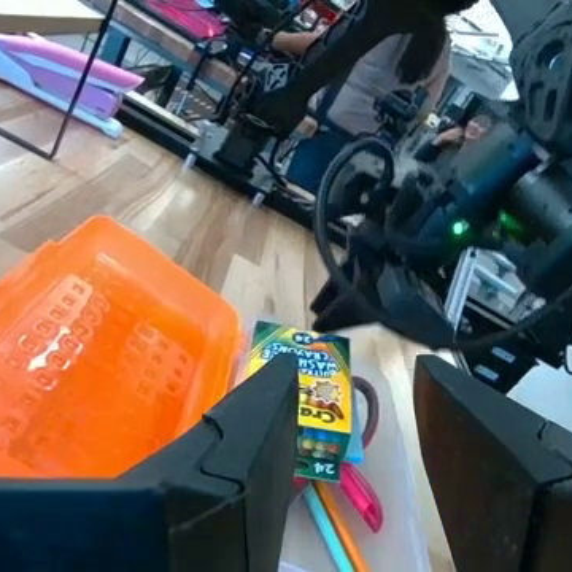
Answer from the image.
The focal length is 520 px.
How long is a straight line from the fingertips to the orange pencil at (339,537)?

24.9 centimeters, roughly.

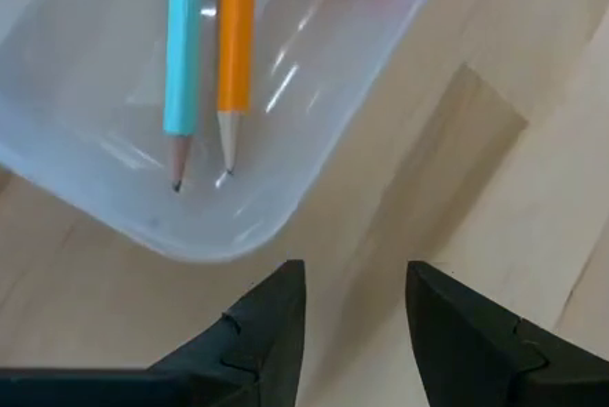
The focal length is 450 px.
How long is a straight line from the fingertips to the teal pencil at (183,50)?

6.8 centimeters, roughly.

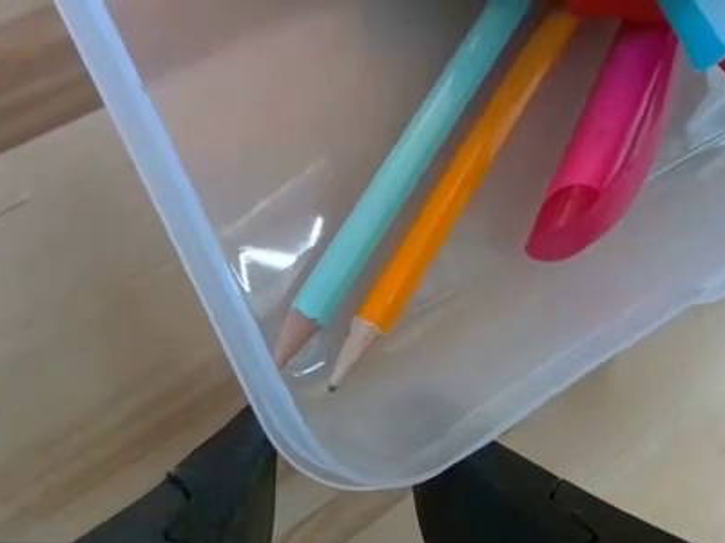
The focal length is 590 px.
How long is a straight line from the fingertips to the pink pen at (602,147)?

7.2 centimeters, roughly.

